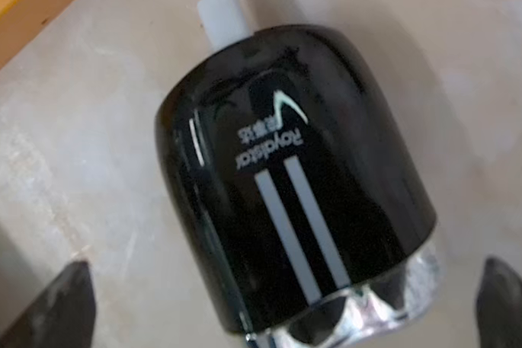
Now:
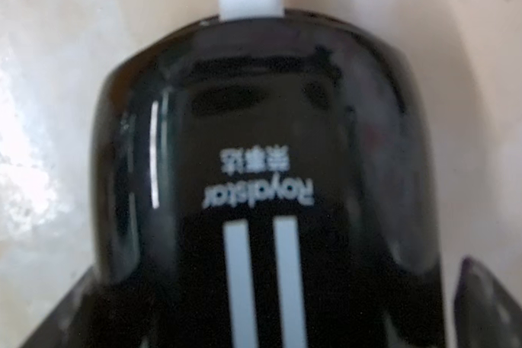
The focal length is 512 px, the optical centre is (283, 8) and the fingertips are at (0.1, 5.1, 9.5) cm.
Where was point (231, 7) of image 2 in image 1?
[218, 42]
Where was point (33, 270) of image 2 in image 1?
[118, 264]
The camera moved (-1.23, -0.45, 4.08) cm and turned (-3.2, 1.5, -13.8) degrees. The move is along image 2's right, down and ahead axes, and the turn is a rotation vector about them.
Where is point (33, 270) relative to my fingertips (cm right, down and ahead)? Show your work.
Match in image 1: (118, 264)
Lens distortion: small
Corrected for the turn = (118, 264) rotated by (3.2, -1.5, 13.8) degrees = (55, 185)
Parallax in y = 185 - 270 = -85 px
Pixels from centre = 185 - 8 = 177 px
Depth = (focal length * move down - pixels from centre * move ahead) / parallax = (512 * (-0.45) - 177 * 4.08) / (-85) = (-230.4 - 722.16) / (-85) = -952.56 / (-85) = 11.2 cm
Right of the camera: about -5.5 cm
Down from the camera: about 5.4 cm
From the fingertips = (right, down, depth) - fingertips = (-5.5, 5.4, 11.2) - (0.1, 5.1, 9.5) = (-5.6, 0.3, 1.7) cm
If I closed now, would that point be between the fingertips? no
